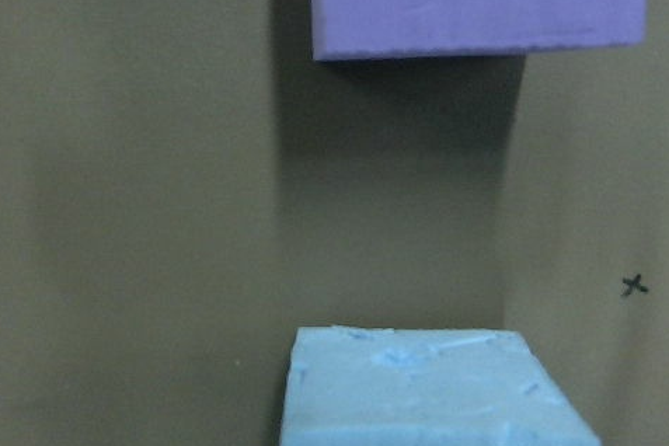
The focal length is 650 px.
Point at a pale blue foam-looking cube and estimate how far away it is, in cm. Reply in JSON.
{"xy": [387, 407], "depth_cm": 13.3}
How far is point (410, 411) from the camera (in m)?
0.131
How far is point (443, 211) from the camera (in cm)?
18.1
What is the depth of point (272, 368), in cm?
18.1
